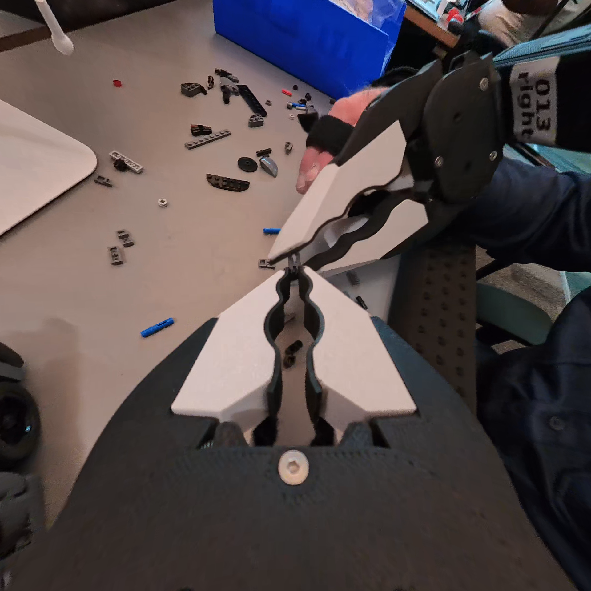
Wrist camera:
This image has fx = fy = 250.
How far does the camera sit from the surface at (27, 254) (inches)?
7.5 in.

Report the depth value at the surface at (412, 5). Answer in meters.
1.076 m.

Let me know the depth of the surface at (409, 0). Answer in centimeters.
106.0 cm.

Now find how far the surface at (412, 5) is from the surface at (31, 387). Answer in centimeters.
174.2 cm.

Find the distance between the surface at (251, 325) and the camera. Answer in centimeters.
9.1 cm.

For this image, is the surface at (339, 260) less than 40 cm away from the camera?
Yes.

